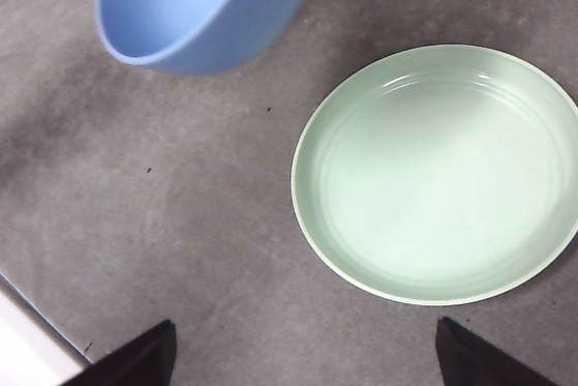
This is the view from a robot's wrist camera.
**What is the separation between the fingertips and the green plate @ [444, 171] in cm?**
~25.0 centimetres.

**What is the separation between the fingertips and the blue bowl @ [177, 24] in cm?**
~26.9 centimetres.

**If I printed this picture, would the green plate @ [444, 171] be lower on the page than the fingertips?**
No.

